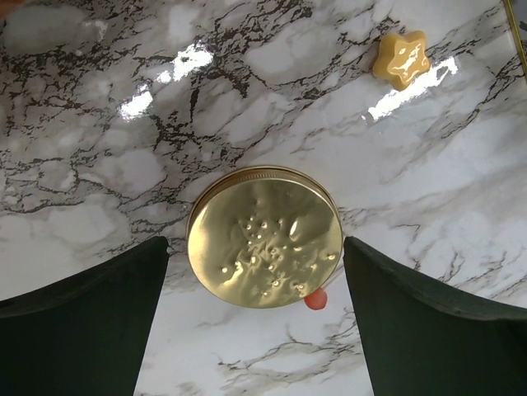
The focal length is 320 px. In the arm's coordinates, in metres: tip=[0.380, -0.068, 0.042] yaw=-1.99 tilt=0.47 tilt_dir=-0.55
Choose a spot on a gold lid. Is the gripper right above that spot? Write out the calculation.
Gold lid: pixel (264, 230)
Going straight down, the gripper lands at: (251, 226)
Offset right in the picture ~ 0.007 m
Offset up in the picture ~ -0.003 m
Picture right, in the arm's axes = (cos(yaw), sin(yaw)) = (cos(-1.99), sin(-1.99)) = (-0.407, -0.913)
Picture up, in the arm's axes = (-sin(yaw), cos(yaw)) = (0.913, -0.407)
Move = offset right * picture right + offset up * picture up = 0.007 * (-0.407, -0.913) + (-0.003) * (0.913, -0.407) = (-0.006, -0.005) m
New position = tip + move = (0.380, -0.068) + (-0.006, -0.005) = (0.374, -0.073) m
Length of the move = sqrt((-0.006)**2 + (-0.005)**2) = 0.008 m
Lined up (within 0.02 m)? 0.008 < 0.02, so yes
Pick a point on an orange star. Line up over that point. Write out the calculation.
Orange star: pixel (401, 61)
Going straight down, the gripper lands at: (251, 226)
Offset right in the picture ~ 0.063 m
Offset up in the picture ~ 0.076 m
Picture right, in the arm's axes = (cos(yaw), sin(yaw)) = (cos(-1.99), sin(-1.99)) = (-0.407, -0.913)
Picture up, in the arm's axes = (-sin(yaw), cos(yaw)) = (0.913, -0.407)
Move = offset right * picture right + offset up * picture up = 0.063 * (-0.407, -0.913) + 0.076 * (0.913, -0.407) = (0.044, -0.088) m
New position = tip + move = (0.380, -0.068) + (0.044, -0.088) = (0.424, -0.156) m
Length of the move = sqrt(0.044**2 + (-0.088)**2) = 0.098 m
Lined up already (within 0.02 m)? 0.098 >= 0.02, so no
